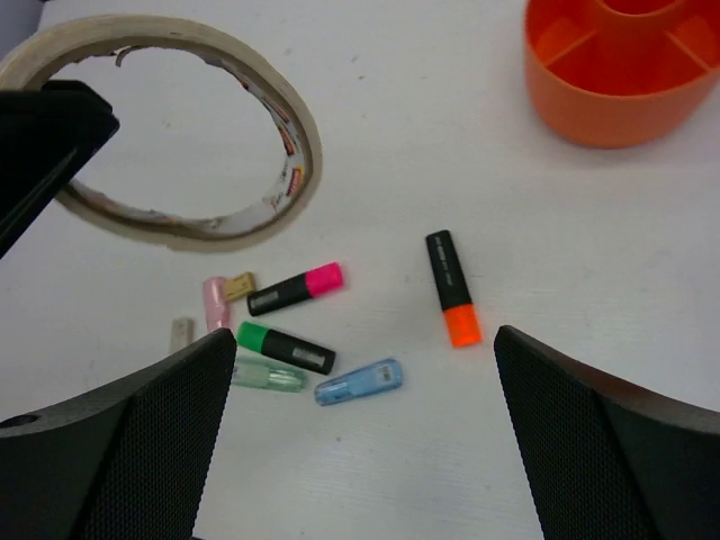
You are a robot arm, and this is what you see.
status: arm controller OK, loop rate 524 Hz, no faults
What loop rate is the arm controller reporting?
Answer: The arm controller is reporting a loop rate of 524 Hz.
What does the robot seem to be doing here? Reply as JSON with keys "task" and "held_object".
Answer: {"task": "handling a roll of tape above a table of stationery", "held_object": "roll of tape"}
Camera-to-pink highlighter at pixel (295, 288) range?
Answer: 435 mm
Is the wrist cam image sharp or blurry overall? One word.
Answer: Blurry
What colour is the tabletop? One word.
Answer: White
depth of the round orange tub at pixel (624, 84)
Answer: 326 mm
